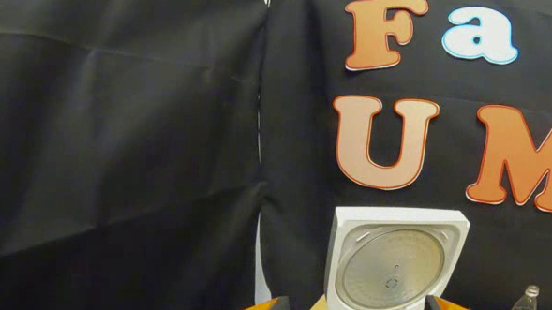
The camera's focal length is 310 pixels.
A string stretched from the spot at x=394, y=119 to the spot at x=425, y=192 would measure 25 cm.
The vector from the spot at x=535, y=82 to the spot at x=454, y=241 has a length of 59 cm.
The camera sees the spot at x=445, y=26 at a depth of 69 cm.
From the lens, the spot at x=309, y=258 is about 99 cm away.
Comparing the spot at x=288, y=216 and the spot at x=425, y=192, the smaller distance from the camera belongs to the spot at x=425, y=192.
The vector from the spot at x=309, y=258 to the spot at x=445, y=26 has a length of 96 cm.
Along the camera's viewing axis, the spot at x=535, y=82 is 55 cm out.
